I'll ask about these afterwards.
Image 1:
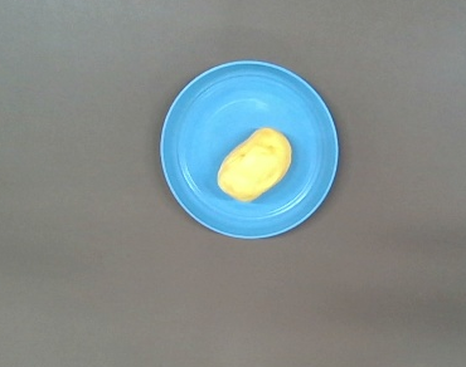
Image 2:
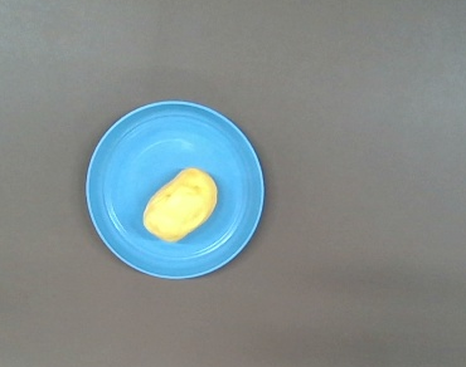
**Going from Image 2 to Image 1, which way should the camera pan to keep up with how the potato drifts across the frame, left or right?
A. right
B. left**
A.

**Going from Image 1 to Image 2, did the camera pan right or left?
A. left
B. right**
B.

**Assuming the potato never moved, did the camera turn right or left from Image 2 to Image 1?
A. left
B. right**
A.

